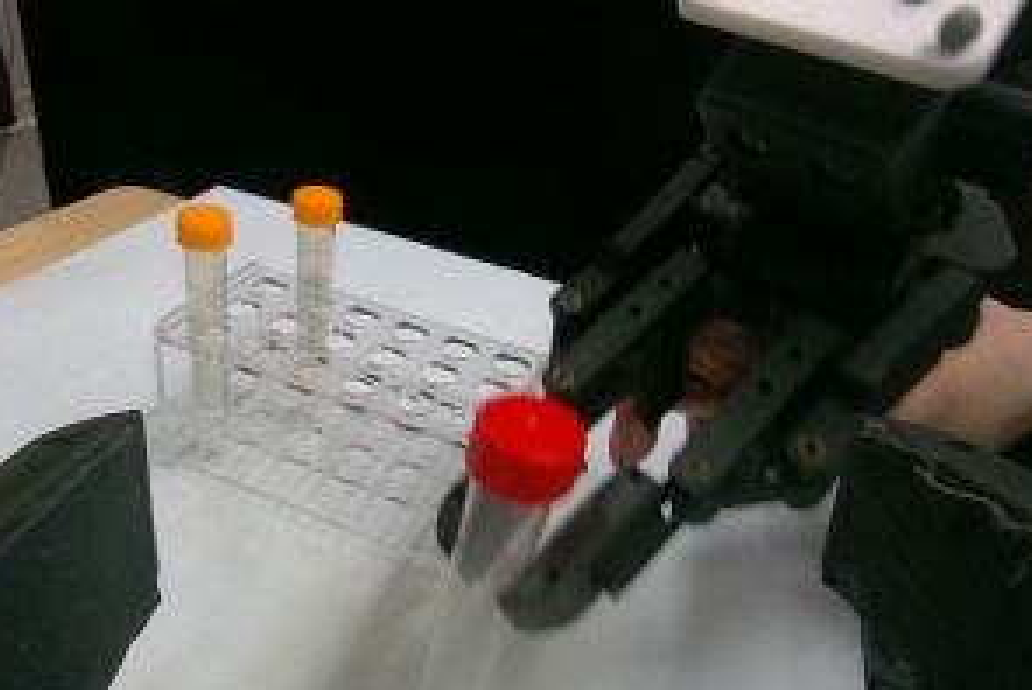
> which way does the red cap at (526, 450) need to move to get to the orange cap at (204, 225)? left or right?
Left
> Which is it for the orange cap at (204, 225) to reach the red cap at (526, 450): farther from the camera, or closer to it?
Closer
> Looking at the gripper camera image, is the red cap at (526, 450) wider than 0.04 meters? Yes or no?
No
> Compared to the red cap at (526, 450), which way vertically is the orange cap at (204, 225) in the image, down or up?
Up
